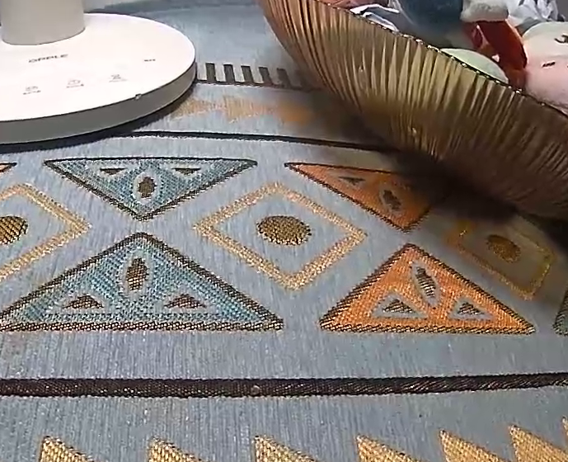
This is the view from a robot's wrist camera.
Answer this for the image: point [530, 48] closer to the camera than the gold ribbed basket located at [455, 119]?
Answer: no
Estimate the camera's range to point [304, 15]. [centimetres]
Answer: 18.6 cm
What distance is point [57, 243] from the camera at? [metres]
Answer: 0.157 m
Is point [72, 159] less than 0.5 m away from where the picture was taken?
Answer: yes
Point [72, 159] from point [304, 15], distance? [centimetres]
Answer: 11.0 cm
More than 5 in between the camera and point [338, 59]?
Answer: yes
